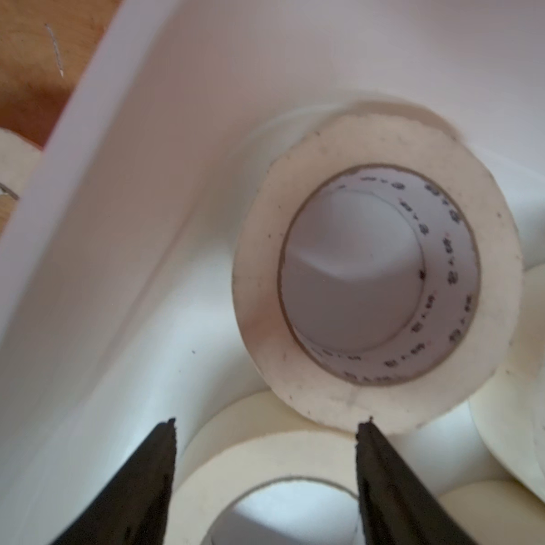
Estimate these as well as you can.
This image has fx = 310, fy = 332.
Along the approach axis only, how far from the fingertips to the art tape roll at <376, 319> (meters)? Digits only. 0.063
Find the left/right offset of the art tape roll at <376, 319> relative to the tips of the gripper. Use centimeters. 5.8 to the right
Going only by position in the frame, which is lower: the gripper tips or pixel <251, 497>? pixel <251, 497>
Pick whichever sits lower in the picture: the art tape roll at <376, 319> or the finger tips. the finger tips
